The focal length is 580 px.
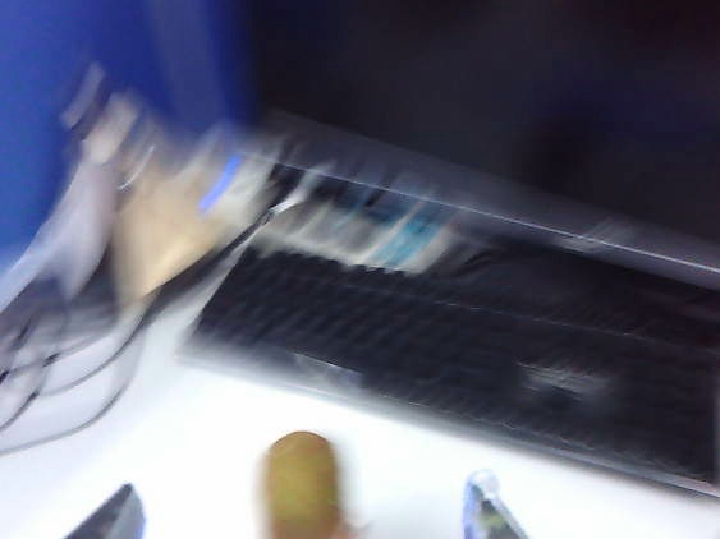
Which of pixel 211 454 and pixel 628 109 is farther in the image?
pixel 211 454

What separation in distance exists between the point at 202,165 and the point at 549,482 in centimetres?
44.5

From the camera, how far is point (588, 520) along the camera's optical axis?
15.44 inches

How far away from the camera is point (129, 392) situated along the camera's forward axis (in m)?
0.508

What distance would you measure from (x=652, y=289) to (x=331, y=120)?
0.995 feet

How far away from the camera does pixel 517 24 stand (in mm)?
344

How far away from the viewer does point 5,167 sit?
0.473 metres

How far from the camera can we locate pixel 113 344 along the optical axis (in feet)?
1.819

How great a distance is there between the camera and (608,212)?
386mm

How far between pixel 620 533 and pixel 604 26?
314mm

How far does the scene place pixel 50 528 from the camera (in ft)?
1.373

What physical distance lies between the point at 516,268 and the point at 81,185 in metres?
0.398

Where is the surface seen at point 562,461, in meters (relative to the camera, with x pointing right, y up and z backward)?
(0.146, -0.140, -0.427)

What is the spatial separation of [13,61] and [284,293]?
282 millimetres

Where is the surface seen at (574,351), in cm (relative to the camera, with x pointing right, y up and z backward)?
(16.2, -6.2, -44.2)

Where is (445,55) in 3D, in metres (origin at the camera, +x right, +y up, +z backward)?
(0.056, 0.140, -0.379)

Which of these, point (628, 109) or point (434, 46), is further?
point (434, 46)

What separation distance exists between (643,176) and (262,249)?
13.84 inches

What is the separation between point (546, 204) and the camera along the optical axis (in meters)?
0.406

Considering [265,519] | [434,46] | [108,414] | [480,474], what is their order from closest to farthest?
[265,519]
[434,46]
[480,474]
[108,414]

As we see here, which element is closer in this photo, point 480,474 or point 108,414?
point 480,474

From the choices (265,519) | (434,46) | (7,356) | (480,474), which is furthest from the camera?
(7,356)

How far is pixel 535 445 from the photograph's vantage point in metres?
0.411
